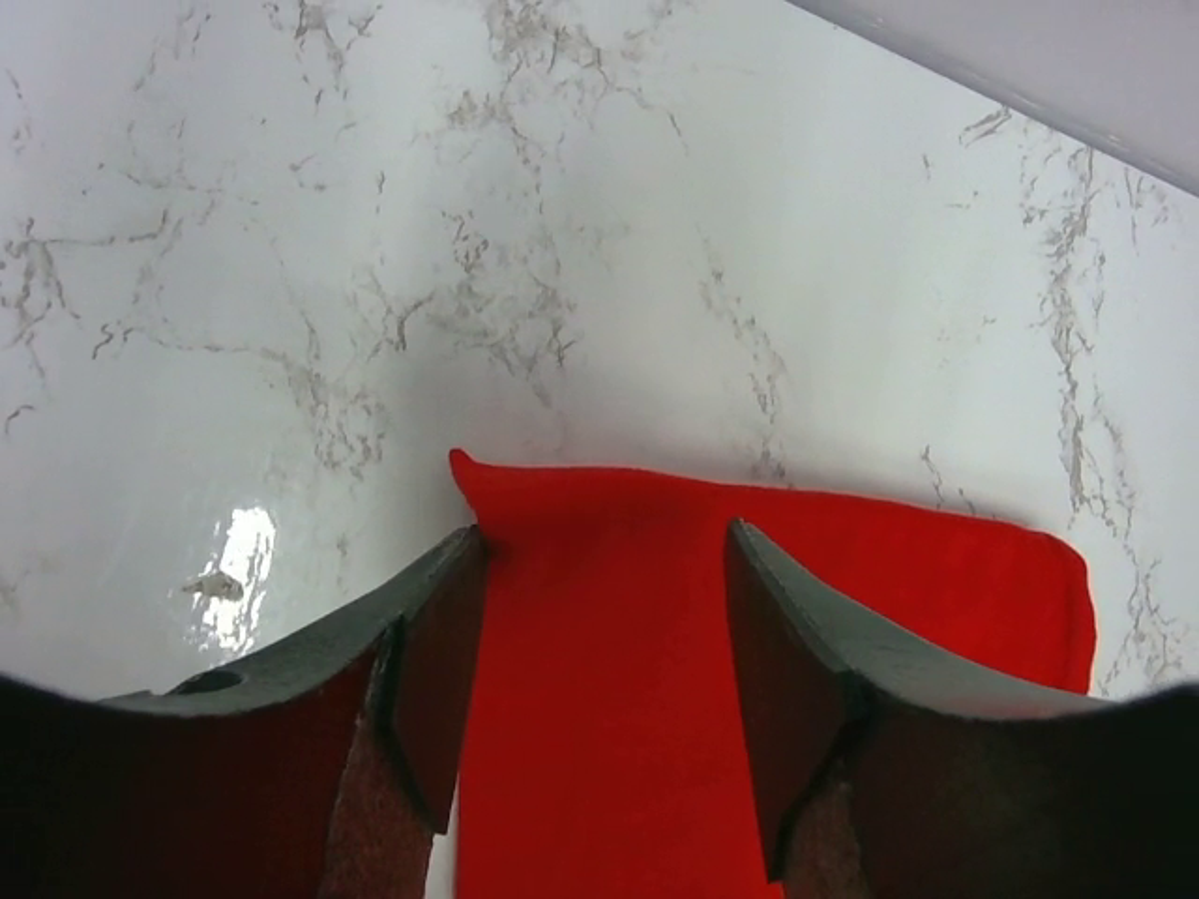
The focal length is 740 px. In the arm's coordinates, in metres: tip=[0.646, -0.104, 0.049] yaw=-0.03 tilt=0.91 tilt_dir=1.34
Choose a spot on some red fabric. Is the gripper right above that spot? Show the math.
Red fabric: pixel (606, 768)
Going straight down, the gripper lands at: (578, 532)
Error right in the image ≈ 0.009 m
Error up in the image ≈ -0.059 m
Image right, in the arm's axes = (cos(yaw), sin(yaw)) = (cos(-0.03), sin(-0.03)) = (1.000, -0.030)
Image up, in the arm's axes = (-sin(yaw), cos(yaw)) = (0.030, 1.000)
Move = error right × image right + error up × image up = 0.009 × (1.000, -0.030) + (-0.059) × (0.030, 1.000) = (0.007, -0.059) m
Target = tip + move = (0.646, -0.104) + (0.007, -0.059) = (0.653, -0.163) m
Distance to move = √(0.007² + (-0.059)²) = 0.059 m
Lined up (within 0.02 m)? 0.059 ≥ 0.02, so no
